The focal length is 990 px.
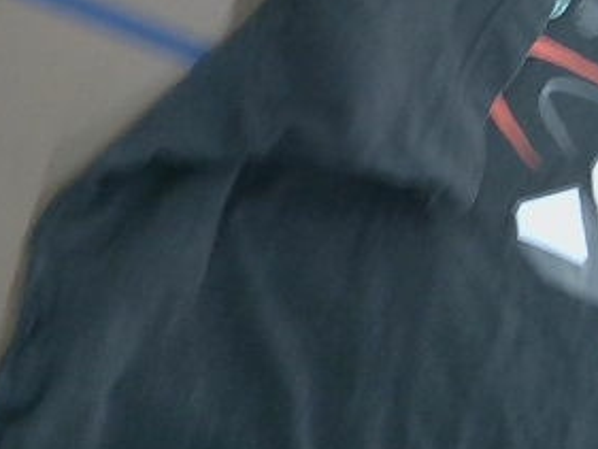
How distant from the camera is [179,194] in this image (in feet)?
1.10

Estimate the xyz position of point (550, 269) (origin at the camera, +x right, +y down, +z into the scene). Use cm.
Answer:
(10.5, 1.9, 41.1)

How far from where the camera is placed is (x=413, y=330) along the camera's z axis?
1.228ft

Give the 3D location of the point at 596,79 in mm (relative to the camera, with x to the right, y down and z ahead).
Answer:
(134, -65, 438)

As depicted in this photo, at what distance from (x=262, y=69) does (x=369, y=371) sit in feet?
0.38

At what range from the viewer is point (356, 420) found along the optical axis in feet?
1.18

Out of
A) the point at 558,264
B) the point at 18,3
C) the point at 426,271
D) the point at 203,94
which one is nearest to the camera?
the point at 18,3

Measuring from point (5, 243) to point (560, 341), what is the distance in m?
0.23

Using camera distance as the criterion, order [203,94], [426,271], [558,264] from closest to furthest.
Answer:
[203,94] → [426,271] → [558,264]

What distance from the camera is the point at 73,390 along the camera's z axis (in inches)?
12.30

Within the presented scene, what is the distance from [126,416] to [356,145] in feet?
0.40

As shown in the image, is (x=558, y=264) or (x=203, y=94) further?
(x=558, y=264)

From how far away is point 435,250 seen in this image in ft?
1.26

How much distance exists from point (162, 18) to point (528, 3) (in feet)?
0.56

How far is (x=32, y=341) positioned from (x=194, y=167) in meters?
0.08

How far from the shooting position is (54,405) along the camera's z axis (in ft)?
1.01

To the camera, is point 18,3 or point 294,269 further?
point 294,269

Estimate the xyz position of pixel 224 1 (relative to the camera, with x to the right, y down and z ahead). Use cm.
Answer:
(-2.7, -8.0, 35.1)

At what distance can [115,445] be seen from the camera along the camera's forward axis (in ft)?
1.04

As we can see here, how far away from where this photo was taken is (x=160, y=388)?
1.071ft

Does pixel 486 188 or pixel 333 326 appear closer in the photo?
pixel 333 326

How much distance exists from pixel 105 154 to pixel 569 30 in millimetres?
223

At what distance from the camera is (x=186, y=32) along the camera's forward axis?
34.2cm
